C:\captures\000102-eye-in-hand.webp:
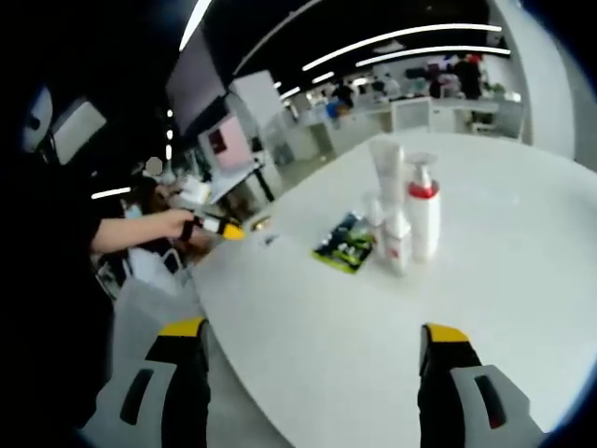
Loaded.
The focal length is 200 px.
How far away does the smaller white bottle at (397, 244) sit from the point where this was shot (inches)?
9.6 inches
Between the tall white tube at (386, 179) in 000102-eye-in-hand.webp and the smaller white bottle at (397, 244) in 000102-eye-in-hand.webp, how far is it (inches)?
3.8 inches
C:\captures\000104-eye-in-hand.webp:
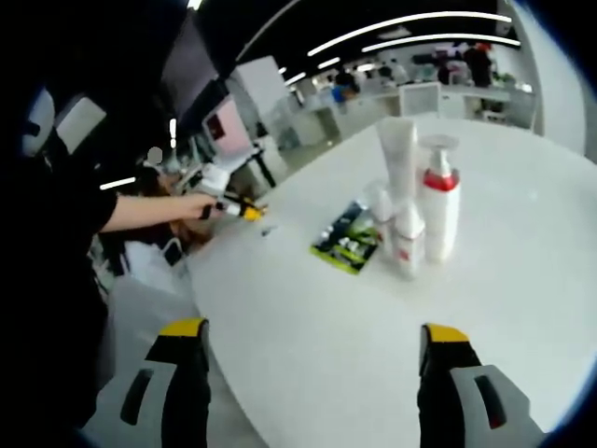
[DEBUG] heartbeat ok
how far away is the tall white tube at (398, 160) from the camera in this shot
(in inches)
8.0 inches
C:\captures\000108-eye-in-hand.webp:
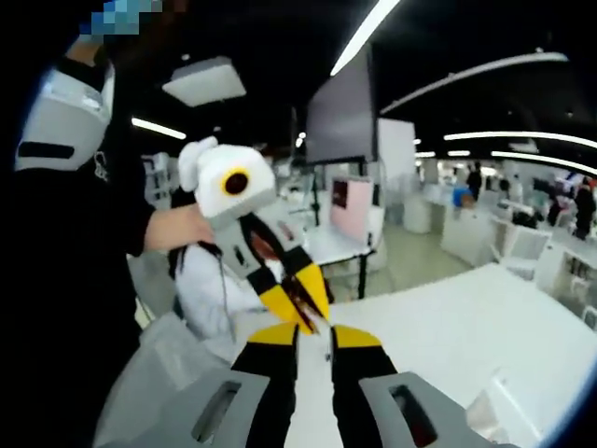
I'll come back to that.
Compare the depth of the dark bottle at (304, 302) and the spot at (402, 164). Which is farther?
The spot at (402, 164)
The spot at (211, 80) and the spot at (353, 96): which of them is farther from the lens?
The spot at (211, 80)
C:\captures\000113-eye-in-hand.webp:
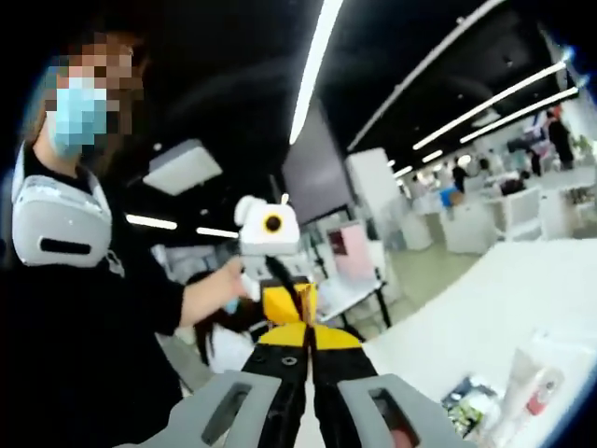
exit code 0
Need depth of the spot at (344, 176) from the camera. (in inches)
21.0 inches
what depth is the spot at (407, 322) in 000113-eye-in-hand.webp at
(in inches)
22.6 inches
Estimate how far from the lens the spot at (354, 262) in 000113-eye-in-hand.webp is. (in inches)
31.2 inches
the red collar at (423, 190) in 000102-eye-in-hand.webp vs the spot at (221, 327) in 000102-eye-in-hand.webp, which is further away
The spot at (221, 327) in 000102-eye-in-hand.webp
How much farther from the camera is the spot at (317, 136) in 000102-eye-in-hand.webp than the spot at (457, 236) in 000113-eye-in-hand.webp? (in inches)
53.3 inches
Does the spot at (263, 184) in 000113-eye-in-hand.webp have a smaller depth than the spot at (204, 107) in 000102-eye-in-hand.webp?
No
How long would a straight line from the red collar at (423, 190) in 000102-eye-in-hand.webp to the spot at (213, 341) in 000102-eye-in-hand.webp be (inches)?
17.7 inches
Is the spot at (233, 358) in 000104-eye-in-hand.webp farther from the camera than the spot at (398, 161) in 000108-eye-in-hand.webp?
No
